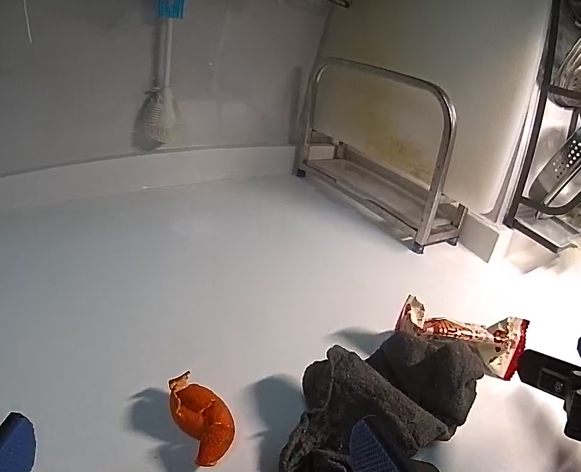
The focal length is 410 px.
Question: Guess how far the surface at x=346, y=4 is from the lens. Use m. Use a full sentence.
Answer: The camera's distance to the surface at x=346, y=4 comes out to 0.458 metres.

Question: From this vantage point, how far off is the surface at x=257, y=201? Use m. Tell me briefly.
Answer: The scene depth at the surface at x=257, y=201 is 0.463 metres.

Question: Report the depth difference of the surface at x=367, y=127 with respect to the surface at x=90, y=434. Use m. Use a full sentence.
Answer: From the camera, the surface at x=367, y=127 is more distant than the surface at x=90, y=434 by 0.292 metres.

Question: What's the depth to the surface at x=326, y=414? Use m. Use a full sentence.
Answer: The surface at x=326, y=414 lies at roughly 0.188 metres from the camera.

Question: Along the camera's viewing axis, how much farther is the surface at x=173, y=12 than the surface at x=184, y=360? Use m. Use a full sentence.
Answer: The depth of the surface at x=173, y=12 exceeds that of the surface at x=184, y=360 by 0.148 metres.

